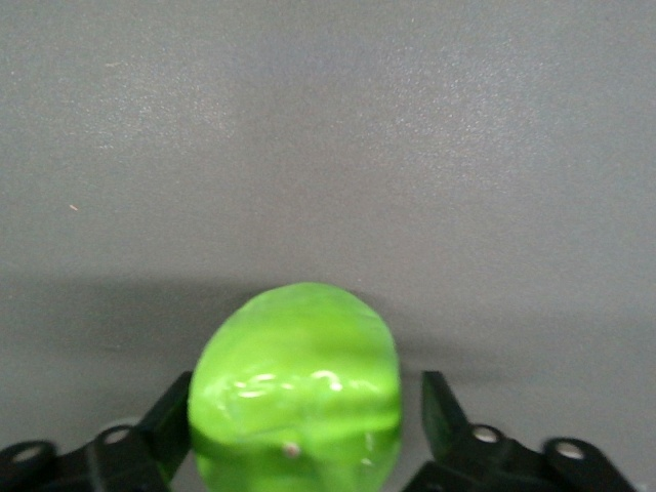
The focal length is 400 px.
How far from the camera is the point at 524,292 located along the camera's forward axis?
176 millimetres

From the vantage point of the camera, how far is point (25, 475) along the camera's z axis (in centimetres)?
9.4

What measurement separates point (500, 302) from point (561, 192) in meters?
0.06

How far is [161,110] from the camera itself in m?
0.17

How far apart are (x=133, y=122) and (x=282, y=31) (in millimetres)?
74

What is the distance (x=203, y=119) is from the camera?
168mm

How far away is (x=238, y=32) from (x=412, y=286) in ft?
0.43

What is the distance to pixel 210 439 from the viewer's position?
11.8cm

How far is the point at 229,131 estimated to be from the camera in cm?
16.9

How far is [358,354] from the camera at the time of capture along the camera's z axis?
123 mm

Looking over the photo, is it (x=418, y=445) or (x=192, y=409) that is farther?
(x=418, y=445)

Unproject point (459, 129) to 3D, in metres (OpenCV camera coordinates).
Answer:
(0.056, -0.051, 0.171)

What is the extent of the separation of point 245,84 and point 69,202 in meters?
0.09

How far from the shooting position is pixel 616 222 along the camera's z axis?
175 millimetres

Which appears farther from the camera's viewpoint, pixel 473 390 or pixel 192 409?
pixel 473 390

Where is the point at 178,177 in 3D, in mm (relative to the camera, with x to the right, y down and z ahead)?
(-65, -30, 170)

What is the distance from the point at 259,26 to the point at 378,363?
14.4cm

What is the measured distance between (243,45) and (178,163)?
57 millimetres

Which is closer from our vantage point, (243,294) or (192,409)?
(192,409)

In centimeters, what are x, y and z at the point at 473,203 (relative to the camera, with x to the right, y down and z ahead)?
(6.2, -1.9, 17.3)

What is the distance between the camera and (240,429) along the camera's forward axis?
4.53 inches
